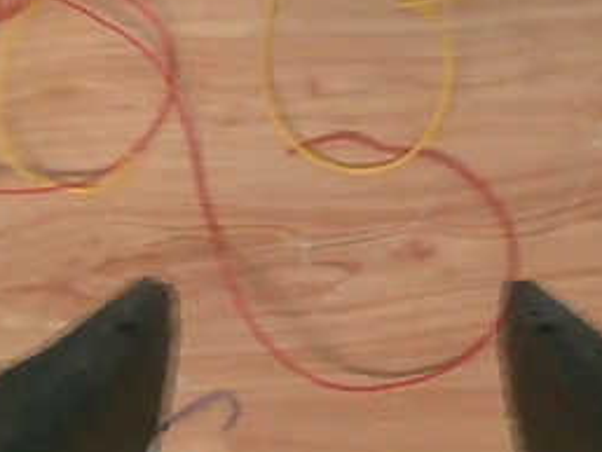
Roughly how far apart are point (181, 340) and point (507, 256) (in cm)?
13.5

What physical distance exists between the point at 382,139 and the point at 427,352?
8.9 cm

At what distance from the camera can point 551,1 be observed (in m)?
0.375

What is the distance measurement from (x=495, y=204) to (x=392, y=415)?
92mm

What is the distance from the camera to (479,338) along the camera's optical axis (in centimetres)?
35.2

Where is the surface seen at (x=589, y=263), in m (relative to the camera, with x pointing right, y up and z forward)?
(0.112, -0.014, 0.350)

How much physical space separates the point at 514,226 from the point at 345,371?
0.088 m

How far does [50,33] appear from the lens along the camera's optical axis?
0.415m

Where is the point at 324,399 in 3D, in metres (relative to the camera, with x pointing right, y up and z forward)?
(0.010, -0.067, 0.358)

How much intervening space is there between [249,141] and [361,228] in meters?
0.061

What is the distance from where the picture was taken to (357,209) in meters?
0.371

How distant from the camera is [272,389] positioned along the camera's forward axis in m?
0.362

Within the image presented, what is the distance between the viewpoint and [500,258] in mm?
357

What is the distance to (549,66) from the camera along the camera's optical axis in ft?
1.211

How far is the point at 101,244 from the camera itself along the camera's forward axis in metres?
0.388

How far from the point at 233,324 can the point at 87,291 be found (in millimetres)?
64

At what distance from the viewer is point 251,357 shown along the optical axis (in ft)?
1.203

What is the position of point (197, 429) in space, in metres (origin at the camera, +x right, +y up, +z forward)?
(-0.040, -0.080, 0.365)
